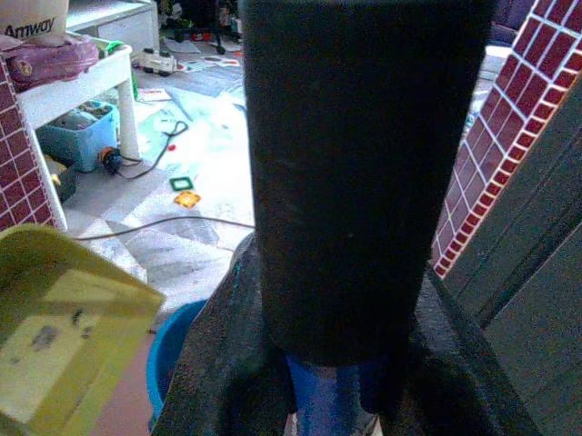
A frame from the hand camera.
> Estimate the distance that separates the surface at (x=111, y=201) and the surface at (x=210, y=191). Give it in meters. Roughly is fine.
That's roughly 0.32 meters.
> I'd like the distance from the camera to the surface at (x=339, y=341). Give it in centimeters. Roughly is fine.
Its depth is about 6 centimeters.
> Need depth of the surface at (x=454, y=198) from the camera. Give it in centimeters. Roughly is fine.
I'd estimate 66 centimeters.
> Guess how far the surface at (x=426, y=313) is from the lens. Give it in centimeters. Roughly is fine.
6 centimeters or so.
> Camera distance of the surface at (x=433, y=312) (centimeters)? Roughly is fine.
6 centimeters from the camera.
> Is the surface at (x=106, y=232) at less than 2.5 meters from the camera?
Yes
